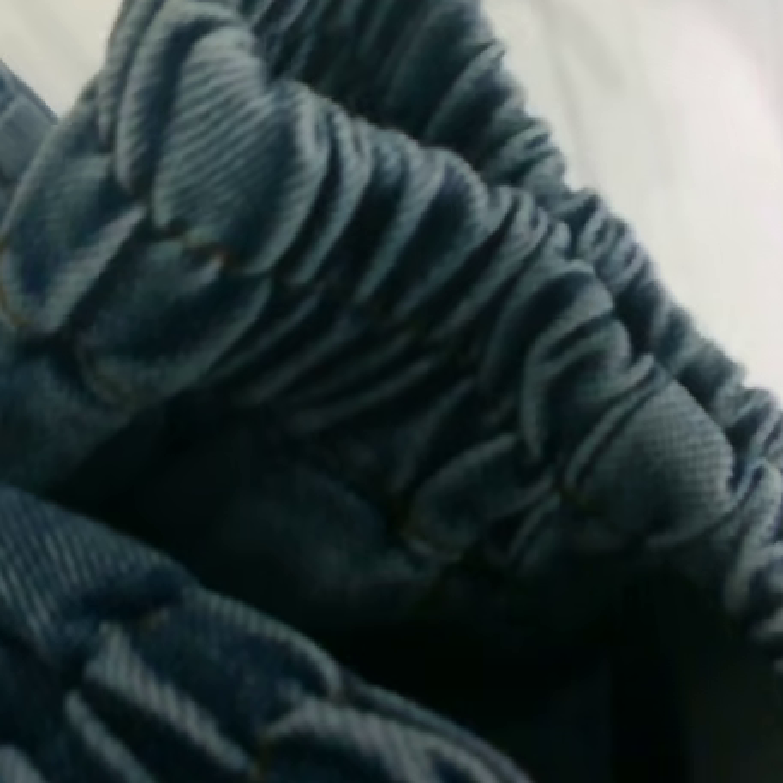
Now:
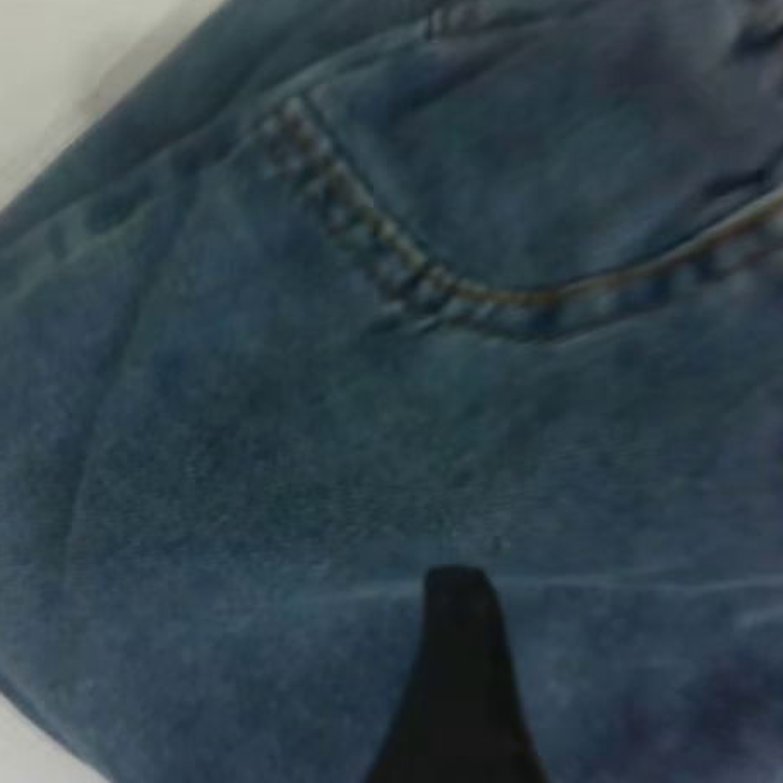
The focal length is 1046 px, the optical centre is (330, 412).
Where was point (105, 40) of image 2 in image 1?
out of view
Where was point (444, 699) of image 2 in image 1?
on the gripper
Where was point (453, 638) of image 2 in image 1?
on the gripper
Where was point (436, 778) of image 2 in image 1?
on the gripper
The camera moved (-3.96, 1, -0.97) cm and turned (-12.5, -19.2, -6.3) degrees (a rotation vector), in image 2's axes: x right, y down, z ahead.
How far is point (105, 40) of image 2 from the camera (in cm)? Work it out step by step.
Same point in image 1: out of view, so can't triangulate
Depth by eye ≈ 25.1 cm
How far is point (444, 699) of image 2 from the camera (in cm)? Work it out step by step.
Same point in image 1: it moves with the camera, so can't triangulate
Depth by eye ≈ 9.7 cm
